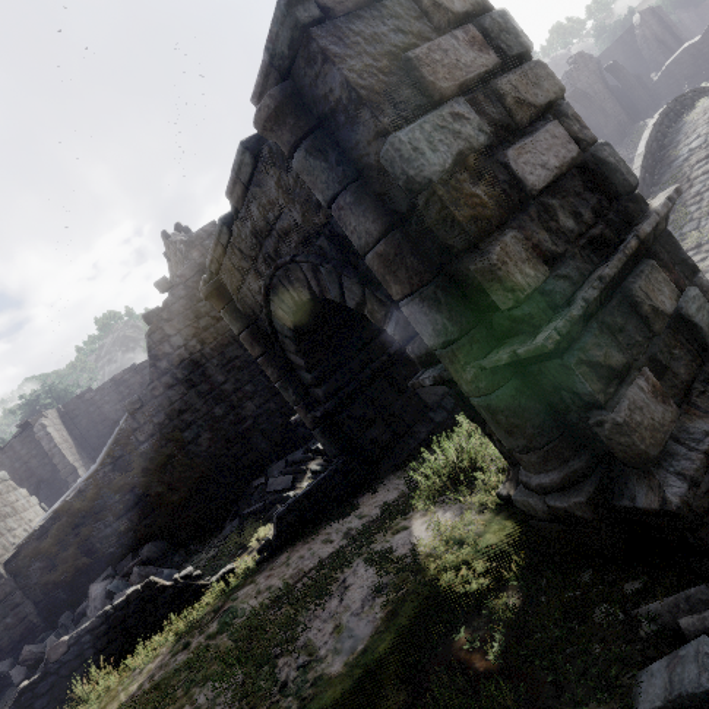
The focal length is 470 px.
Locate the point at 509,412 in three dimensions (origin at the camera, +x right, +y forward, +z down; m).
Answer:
(1.55, 4.83, 0.57)

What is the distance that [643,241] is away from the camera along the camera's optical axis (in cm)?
492

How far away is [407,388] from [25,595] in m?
10.8

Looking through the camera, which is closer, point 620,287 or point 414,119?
point 414,119

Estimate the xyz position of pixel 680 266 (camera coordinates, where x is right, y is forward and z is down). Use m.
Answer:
(3.63, 5.26, -1.00)

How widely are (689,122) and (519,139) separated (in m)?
15.4

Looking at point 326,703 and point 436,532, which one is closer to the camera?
point 326,703

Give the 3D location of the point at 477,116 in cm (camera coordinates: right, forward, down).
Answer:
(119, 441, -233)

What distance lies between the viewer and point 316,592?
250 inches

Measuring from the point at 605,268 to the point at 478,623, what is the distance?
12.2 ft

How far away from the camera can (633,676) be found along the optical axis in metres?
3.74

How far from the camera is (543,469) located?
496 cm

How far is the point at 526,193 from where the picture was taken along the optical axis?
4.54m

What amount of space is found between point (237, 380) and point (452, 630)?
1058 centimetres

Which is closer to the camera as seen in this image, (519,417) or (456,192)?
(456,192)

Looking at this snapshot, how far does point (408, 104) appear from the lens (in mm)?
4219

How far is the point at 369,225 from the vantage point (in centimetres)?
464

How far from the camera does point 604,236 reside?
192 inches

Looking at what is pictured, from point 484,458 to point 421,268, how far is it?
12.4 ft

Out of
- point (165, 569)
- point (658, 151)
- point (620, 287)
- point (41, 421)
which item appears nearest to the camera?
point (620, 287)

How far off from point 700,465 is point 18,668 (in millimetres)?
13353

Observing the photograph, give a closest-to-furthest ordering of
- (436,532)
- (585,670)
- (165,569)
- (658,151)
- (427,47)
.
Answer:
(585,670), (427,47), (436,532), (165,569), (658,151)

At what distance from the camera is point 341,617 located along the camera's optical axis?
18.2 ft
